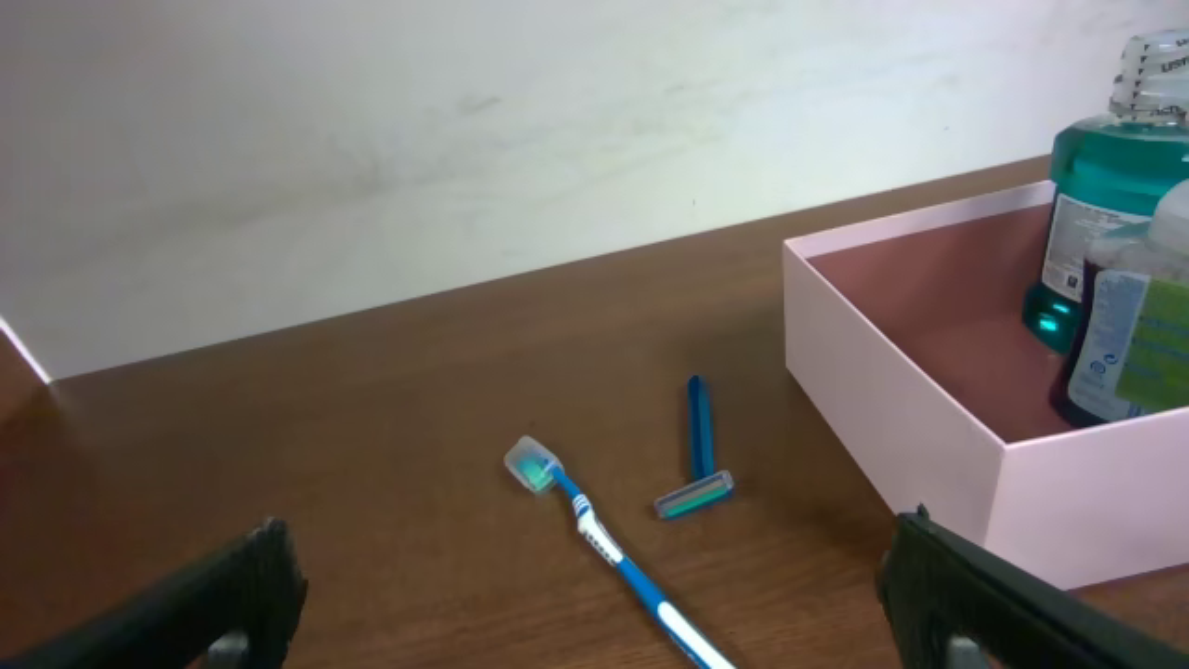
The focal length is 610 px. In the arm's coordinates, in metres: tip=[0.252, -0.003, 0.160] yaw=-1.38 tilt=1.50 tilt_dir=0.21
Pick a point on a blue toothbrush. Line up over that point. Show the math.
Blue toothbrush: at (534, 465)
Where the gripper would land: below the image
Offset right in the image: about -0.068 m
Offset up in the image: about 0.202 m
Image right, in the arm's axes = (cos(yaw), sin(yaw)) = (cos(-1.38), sin(-1.38)) = (0.190, -0.982)
Image up, in the arm's axes = (-sin(yaw), cos(yaw)) = (0.982, 0.190)
Move = offset right * image right + offset up * image up = -0.068 * (0.190, -0.982) + 0.202 * (0.982, 0.190) = (0.185, 0.105) m
New position = tip + move = (0.252, -0.003) + (0.185, 0.105) = (0.437, 0.102) m
Distance to move = sqrt(0.185^2 + 0.105^2) = 0.213 m
Lined up before moving (within 0.02 m)? 0.213 >= 0.02, so no
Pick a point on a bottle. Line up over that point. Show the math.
Bottle: at (1121, 151)
Where the gripper would land: below the image
Offset right in the image: about 0.253 m
Offset up in the image: about 0.233 m
Image right, in the arm's axes = (cos(yaw), sin(yaw)) = (cos(-1.38), sin(-1.38)) = (0.190, -0.982)
Image up, in the arm's axes = (-sin(yaw), cos(yaw)) = (0.982, 0.190)
Move = offset right * image right + offset up * image up = 0.253 * (0.190, -0.982) + 0.233 * (0.982, 0.190) = (0.277, -0.204) m
New position = tip + move = (0.252, -0.003) + (0.277, -0.204) = (0.529, -0.207) m
Distance to move = sqrt(0.277^2 + (-0.204)^2) = 0.344 m
Lined up before moving (within 0.02 m)? 0.344 >= 0.02, so no
